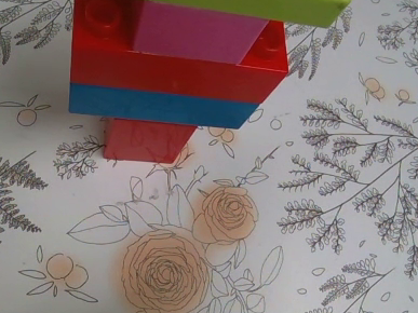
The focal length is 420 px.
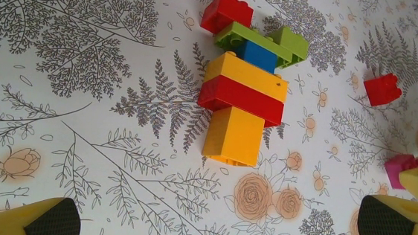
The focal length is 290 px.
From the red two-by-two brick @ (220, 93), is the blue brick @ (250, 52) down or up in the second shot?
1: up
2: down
1

